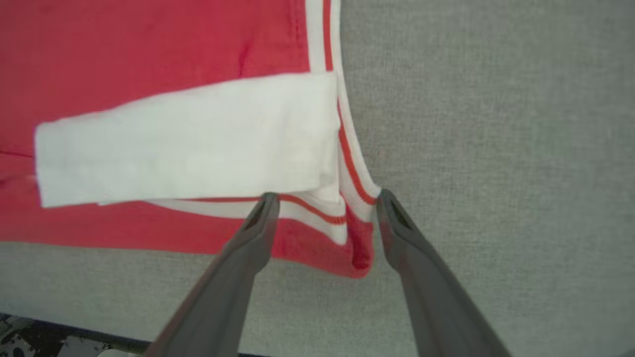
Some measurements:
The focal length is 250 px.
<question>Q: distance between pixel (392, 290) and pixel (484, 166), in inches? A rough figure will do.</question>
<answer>Approx. 3 inches</answer>
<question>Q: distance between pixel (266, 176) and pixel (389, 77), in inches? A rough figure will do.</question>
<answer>Approx. 3 inches</answer>
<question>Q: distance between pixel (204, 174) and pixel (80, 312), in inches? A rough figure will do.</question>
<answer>Approx. 5 inches</answer>
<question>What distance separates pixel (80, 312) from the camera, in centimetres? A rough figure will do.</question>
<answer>Approx. 15 centimetres</answer>
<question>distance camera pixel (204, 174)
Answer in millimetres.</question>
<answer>Approx. 113 millimetres</answer>
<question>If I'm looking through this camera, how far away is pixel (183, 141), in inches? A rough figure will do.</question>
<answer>Approx. 4 inches</answer>
